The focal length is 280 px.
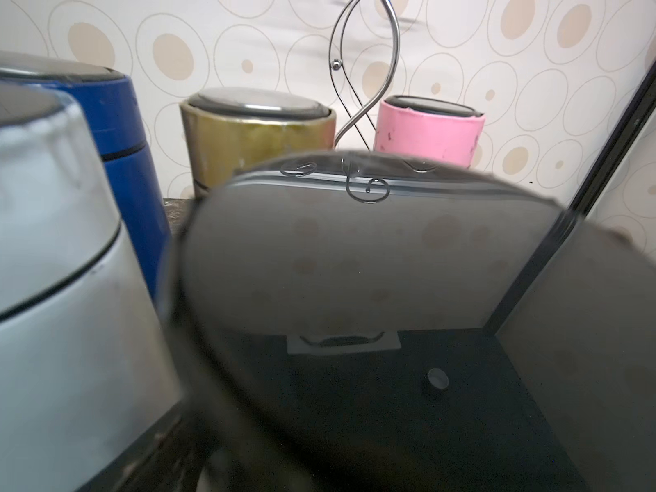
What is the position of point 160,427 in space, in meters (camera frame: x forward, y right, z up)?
(0.062, -0.037, -0.037)

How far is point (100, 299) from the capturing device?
2.74 inches

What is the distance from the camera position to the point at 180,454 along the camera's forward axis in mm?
63

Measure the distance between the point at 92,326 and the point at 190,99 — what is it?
0.262 ft

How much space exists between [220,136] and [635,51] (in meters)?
0.783

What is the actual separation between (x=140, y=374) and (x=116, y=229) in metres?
0.043

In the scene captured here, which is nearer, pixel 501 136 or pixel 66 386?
pixel 66 386

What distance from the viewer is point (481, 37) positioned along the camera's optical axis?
45.9 centimetres

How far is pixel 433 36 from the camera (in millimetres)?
455

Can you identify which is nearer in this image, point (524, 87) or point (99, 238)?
point (99, 238)

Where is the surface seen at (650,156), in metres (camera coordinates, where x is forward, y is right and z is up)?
(0.519, 0.649, 0.169)

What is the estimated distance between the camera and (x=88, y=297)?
0.066 metres

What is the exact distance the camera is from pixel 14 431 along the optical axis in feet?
0.202

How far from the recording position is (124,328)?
0.079 m

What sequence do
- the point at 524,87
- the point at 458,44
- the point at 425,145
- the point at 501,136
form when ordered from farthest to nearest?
the point at 501,136 > the point at 524,87 > the point at 458,44 > the point at 425,145

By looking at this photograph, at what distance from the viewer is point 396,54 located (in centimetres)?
34.1

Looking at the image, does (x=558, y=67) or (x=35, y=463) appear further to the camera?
(x=558, y=67)

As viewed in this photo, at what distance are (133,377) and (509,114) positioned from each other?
0.674 m

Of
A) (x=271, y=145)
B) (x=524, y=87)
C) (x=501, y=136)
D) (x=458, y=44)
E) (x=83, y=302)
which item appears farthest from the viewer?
(x=501, y=136)

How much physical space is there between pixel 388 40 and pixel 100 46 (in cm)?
44.4

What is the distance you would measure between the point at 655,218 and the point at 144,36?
3.143 ft

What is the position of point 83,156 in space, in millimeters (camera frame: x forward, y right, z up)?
(65, -55, 19)

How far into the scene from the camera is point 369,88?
1.609 feet
